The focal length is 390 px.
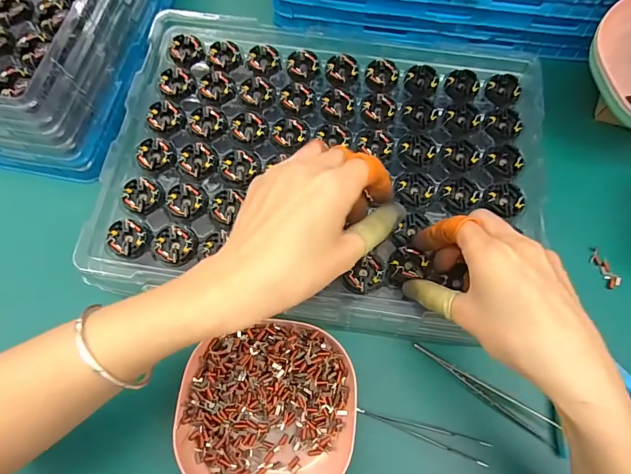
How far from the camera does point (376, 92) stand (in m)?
0.382

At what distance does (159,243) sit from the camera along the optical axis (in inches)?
12.32

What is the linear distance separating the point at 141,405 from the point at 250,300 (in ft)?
0.885

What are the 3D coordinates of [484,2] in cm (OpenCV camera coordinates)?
(17.1, -23.4, 41.8)

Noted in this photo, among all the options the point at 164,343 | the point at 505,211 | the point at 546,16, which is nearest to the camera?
the point at 164,343

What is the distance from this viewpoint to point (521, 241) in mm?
242

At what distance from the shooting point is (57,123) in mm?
336

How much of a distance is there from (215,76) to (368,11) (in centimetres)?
18.4

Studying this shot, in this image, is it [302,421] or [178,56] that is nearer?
[302,421]

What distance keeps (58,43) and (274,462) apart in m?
0.394

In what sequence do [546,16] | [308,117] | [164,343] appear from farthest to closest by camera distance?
[546,16] → [308,117] → [164,343]

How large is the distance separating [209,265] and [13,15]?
0.323 m

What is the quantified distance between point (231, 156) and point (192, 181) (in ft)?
0.133

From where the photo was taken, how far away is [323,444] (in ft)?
0.942

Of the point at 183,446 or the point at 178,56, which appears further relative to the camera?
the point at 178,56

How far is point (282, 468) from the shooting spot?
0.934ft

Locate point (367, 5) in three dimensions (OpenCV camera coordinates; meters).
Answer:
(0.054, -0.241, 0.435)

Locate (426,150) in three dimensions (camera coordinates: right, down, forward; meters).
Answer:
(0.099, -0.075, 0.356)

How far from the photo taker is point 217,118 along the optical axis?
36.4 centimetres

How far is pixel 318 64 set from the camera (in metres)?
0.392

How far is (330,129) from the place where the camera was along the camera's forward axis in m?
0.362

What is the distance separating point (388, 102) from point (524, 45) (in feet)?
0.674

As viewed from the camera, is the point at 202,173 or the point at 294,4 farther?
the point at 294,4
